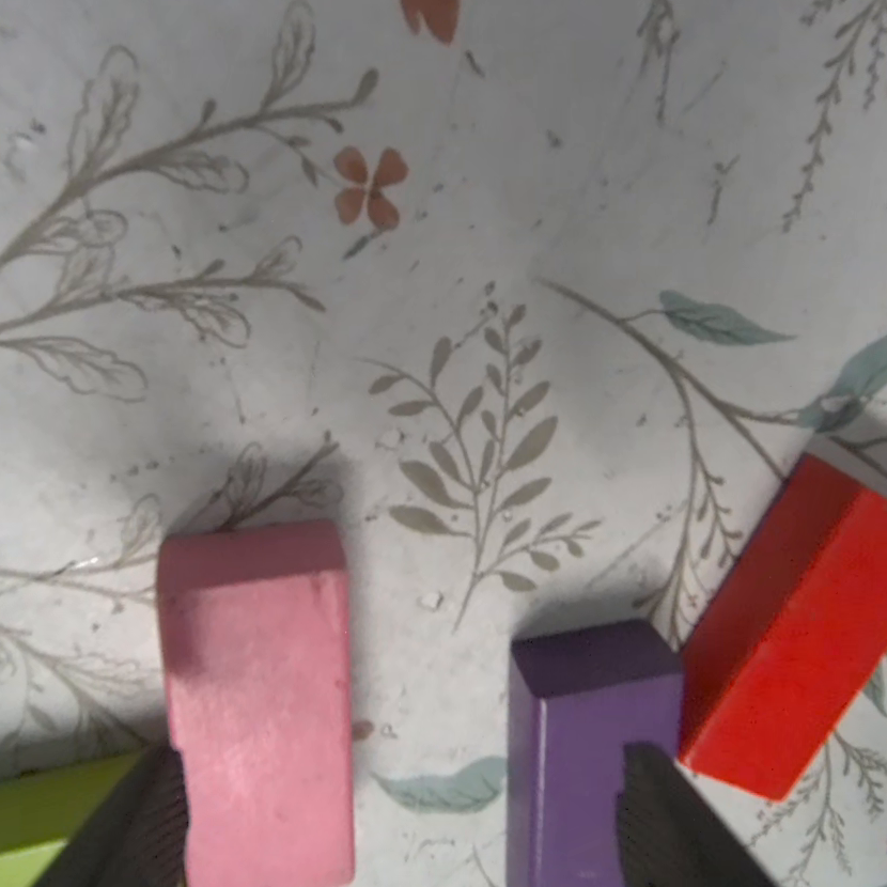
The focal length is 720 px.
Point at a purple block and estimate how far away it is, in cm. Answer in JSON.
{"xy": [581, 775], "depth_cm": 13.0}
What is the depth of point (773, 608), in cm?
13.2
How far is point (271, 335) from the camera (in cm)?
10.9
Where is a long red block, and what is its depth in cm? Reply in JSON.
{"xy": [814, 631], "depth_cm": 13.3}
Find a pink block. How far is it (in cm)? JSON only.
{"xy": [259, 721], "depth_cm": 11.0}
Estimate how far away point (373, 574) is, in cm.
12.5
